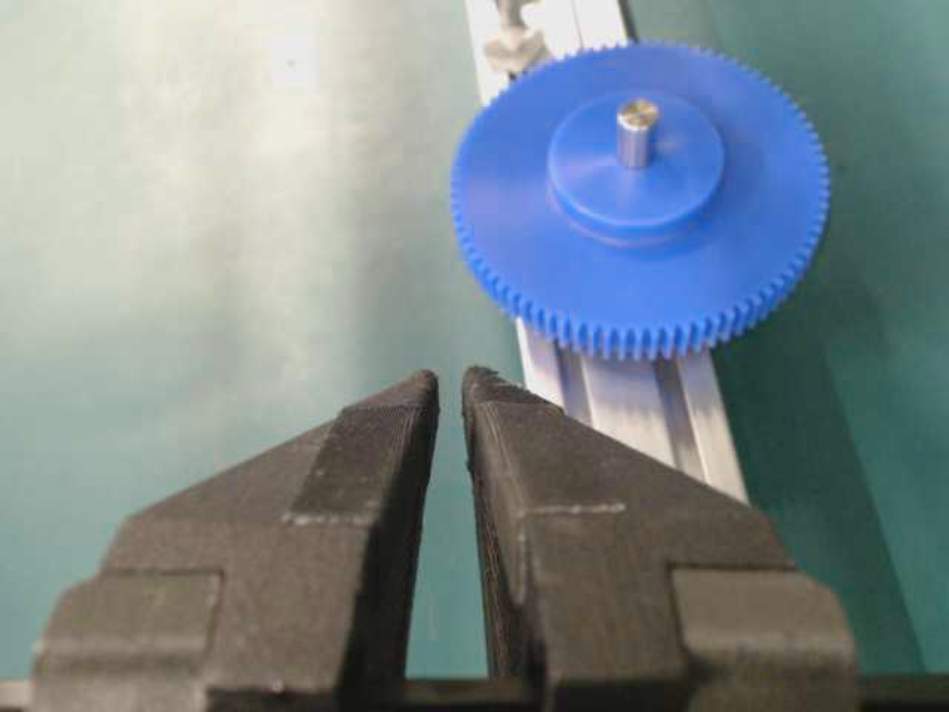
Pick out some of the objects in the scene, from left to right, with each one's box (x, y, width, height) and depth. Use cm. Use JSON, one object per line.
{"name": "blue plastic gear", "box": [451, 43, 378, 316], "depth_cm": 29.2}
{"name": "silver metal rail", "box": [466, 0, 281, 501], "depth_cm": 29.9}

